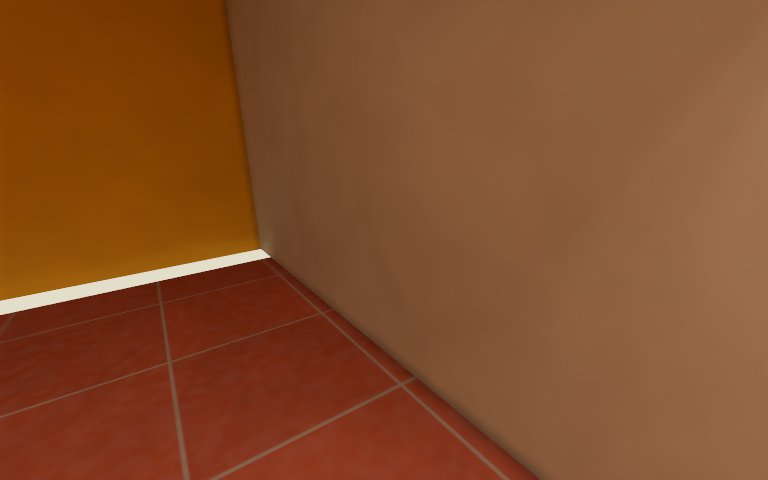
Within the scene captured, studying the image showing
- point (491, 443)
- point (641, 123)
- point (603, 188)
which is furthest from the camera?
point (491, 443)

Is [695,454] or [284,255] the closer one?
[695,454]

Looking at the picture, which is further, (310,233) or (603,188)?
(310,233)

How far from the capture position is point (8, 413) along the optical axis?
0.882 metres

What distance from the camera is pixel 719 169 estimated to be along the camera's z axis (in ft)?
1.228

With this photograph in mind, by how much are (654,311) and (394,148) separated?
59.4 centimetres

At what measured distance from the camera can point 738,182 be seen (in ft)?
1.195

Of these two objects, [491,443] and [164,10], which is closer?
[491,443]

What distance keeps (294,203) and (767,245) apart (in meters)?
1.389

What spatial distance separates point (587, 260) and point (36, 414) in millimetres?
1281

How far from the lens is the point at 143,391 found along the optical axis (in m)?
0.942

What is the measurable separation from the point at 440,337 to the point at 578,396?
1.062 feet

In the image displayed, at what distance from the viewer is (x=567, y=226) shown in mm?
524

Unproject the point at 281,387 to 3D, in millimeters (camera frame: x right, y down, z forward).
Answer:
(-273, 392, 936)

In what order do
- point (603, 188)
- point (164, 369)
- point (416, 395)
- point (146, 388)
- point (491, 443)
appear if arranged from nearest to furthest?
point (603, 188) < point (491, 443) < point (416, 395) < point (146, 388) < point (164, 369)

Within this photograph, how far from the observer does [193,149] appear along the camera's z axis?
6.057 feet

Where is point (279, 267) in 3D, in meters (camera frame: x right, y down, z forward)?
(-0.543, 0.143, 1.827)

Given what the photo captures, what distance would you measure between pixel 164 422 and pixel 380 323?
58.8 cm

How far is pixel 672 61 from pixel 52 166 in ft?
7.018

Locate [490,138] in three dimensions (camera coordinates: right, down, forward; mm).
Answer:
(184, -176, 609)

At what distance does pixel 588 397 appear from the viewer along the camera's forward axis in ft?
1.799

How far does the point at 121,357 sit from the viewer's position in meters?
1.099

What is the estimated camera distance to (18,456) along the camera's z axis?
757mm
